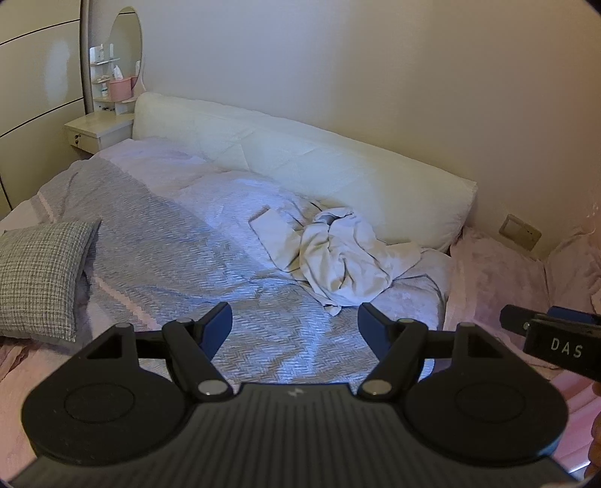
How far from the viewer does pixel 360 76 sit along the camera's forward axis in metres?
0.787

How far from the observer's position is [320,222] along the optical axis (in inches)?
31.61

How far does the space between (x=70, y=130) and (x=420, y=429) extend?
5.483 feet

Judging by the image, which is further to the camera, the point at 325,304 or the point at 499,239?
the point at 499,239

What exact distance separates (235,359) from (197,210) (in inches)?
16.60

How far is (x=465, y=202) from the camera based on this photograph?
0.760 m

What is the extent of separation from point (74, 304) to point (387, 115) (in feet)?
3.409

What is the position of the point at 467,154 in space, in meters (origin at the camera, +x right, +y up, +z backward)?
(0.572, 0.299, -0.785)

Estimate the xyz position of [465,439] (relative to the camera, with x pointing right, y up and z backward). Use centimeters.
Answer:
(3.4, -3.9, -3.9)

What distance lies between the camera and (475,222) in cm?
89.7

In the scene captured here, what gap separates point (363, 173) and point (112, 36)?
1483 millimetres

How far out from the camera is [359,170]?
81.7 cm

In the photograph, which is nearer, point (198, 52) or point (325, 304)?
point (325, 304)

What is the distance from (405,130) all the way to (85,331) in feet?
3.528

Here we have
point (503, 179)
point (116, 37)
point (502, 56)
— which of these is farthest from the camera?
point (116, 37)

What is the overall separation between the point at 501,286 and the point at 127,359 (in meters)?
0.933

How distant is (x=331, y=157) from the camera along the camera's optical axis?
831 millimetres

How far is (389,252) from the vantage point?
770 mm

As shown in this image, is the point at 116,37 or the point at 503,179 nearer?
the point at 503,179

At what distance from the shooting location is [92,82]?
1047mm

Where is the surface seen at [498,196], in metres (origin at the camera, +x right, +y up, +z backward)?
(0.723, 0.166, -0.810)

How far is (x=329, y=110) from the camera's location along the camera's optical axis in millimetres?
889

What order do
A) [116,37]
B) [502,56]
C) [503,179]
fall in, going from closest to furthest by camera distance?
[502,56]
[503,179]
[116,37]
